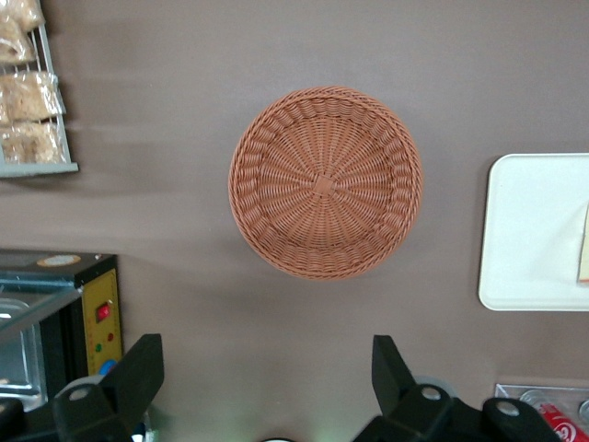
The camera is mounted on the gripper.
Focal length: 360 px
distance from the surface at [114, 418] to the surface at [89, 314], in cm?
55.5 centimetres
distance from the surface at [309, 28] to the surface at [202, 376], in cm?
63.8 centimetres
distance from the surface at [75, 358] to the surface at [285, 167], in cm?
43.7 centimetres
What is the depth value of the surface at [111, 383], in cm?
11.3 centimetres
Would you say the surface at [114, 418] or the surface at [285, 167] is farther from the camera?
the surface at [285, 167]
